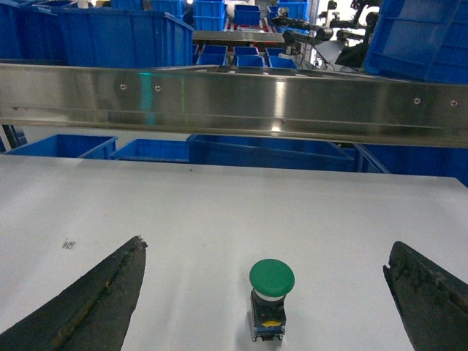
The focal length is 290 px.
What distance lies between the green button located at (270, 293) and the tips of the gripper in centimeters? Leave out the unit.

15.0

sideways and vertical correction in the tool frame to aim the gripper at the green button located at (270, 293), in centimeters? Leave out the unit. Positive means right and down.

1.6, 12.5

